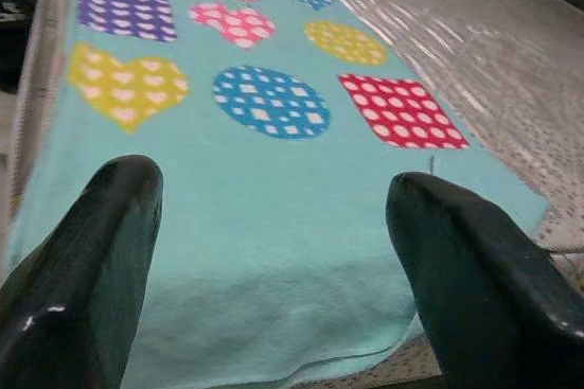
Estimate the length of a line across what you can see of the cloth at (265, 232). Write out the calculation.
Physical span ≈ 41.5 cm
Edge pixels: (67, 37), (388, 354)
Apparent span = √((388 − 67)² + (354 − 37)²) = 451 px
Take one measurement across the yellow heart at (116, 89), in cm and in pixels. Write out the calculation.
Physical span ≈ 10.2 cm
Edge pixels: (69, 81), (180, 101)
Apparent span = √((180 − 69)² + (101 − 81)²) = 113 px
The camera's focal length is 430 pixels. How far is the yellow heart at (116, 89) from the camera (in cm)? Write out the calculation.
Depth = focal length × physical span ÷ apparent span = 430 × 10.2 ÷ 113 = 38.8 cm
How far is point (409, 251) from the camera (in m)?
0.092
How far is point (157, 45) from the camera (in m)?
0.492
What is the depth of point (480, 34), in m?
0.923
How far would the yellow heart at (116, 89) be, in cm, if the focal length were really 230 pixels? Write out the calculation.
Depth = focal length × physical span ÷ apparent span = 230 × 10.2 ÷ 113 = 20.8 cm
